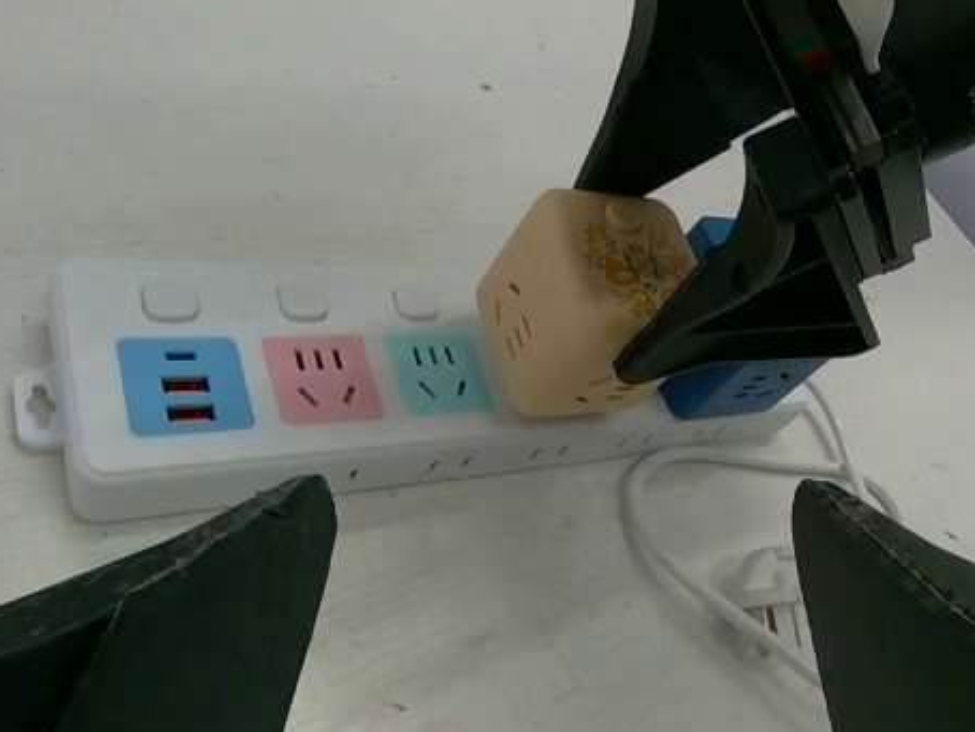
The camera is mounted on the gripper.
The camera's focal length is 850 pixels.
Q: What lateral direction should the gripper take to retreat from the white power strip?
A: right
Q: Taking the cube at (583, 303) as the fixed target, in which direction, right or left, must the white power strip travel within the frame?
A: right
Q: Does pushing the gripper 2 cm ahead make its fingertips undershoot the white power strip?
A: yes
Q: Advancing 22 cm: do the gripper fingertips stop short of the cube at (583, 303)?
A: no
